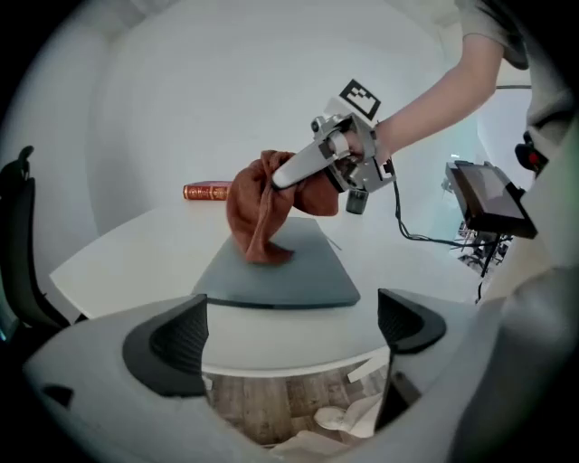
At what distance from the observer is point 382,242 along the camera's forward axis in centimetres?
26.7

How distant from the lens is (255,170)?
0.527ft

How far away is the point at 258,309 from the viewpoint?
0.110 metres

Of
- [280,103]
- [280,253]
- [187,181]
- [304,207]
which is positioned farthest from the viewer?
[187,181]

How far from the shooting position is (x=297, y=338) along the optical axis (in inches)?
3.56

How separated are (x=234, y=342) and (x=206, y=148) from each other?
28.05 inches

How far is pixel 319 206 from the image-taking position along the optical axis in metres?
0.208

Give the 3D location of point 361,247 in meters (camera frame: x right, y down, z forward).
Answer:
(0.133, 0.033, 0.240)

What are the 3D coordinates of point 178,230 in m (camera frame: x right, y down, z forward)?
(-0.220, 0.001, 0.224)

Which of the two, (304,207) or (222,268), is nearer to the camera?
(222,268)

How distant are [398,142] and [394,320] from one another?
245 millimetres

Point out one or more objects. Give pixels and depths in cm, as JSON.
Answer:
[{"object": "notebook", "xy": [289, 272], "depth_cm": 14.9}]

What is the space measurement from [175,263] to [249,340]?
140 mm

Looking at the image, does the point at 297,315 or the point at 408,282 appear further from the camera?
the point at 408,282

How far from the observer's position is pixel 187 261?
0.153 m

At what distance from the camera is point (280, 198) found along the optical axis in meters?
0.165

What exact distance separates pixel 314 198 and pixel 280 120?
537 mm

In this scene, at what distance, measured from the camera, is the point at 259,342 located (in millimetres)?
85
